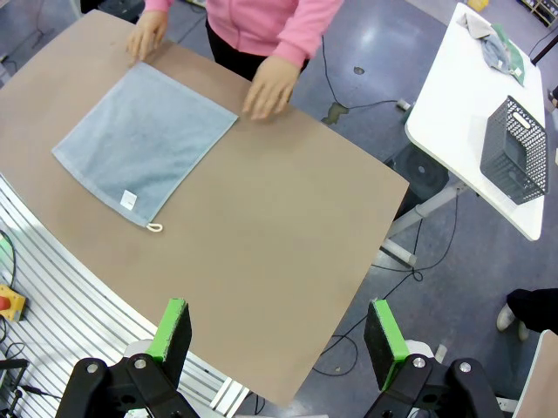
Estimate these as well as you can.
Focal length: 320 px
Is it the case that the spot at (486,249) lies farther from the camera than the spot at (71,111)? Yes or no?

Yes.

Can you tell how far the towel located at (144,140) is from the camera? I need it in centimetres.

67.4 centimeters or so.

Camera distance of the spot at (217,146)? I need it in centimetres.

It's 69.6 centimeters away.

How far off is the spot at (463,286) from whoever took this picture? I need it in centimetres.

The camera is 164.5 centimeters from the spot at (463,286).

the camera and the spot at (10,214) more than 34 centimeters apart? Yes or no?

Yes.

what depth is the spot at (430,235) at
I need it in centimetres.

About 171.6 centimeters from the camera.

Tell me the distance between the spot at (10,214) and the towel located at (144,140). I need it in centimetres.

Around 51.2 centimeters, point to point.

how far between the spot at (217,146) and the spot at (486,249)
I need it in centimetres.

Around 186.8 centimeters.

